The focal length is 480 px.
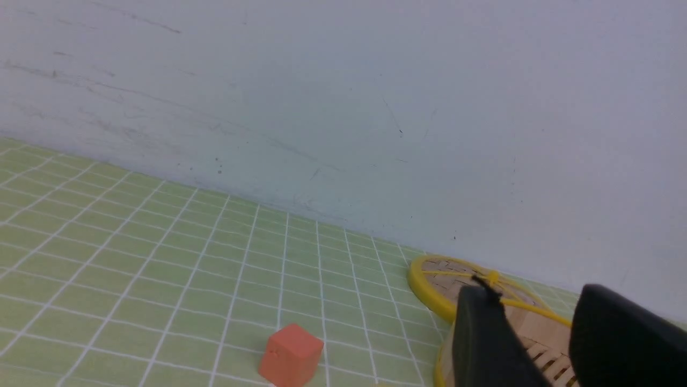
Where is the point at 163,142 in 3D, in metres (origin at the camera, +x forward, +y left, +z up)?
(0.710, 0.268, 0.084)

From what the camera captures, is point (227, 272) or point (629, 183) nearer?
point (227, 272)

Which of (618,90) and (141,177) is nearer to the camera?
(141,177)

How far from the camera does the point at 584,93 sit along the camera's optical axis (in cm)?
75.2

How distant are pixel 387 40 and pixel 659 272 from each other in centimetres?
64.5

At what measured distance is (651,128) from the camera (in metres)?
0.78

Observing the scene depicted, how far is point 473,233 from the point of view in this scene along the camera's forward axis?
811mm

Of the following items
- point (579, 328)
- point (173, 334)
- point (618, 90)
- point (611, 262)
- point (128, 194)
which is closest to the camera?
point (579, 328)

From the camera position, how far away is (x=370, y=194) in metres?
0.77

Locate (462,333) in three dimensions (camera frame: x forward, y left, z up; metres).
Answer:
(0.100, -0.024, -0.028)

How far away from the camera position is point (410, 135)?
29.33 inches

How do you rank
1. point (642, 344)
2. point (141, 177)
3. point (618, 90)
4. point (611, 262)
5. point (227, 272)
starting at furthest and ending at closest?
point (611, 262), point (618, 90), point (141, 177), point (227, 272), point (642, 344)

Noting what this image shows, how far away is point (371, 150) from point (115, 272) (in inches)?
16.23

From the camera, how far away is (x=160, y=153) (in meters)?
0.71

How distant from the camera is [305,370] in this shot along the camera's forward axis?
386mm

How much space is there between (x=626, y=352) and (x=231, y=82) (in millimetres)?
666

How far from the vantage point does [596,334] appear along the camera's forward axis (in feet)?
0.35

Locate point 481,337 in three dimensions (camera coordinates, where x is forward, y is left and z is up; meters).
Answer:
(0.086, -0.024, -0.025)

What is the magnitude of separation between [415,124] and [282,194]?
233 millimetres

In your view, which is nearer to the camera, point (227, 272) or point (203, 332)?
point (203, 332)

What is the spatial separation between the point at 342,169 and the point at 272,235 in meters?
0.17

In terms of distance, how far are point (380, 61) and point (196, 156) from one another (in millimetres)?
305

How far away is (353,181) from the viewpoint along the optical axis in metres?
0.76
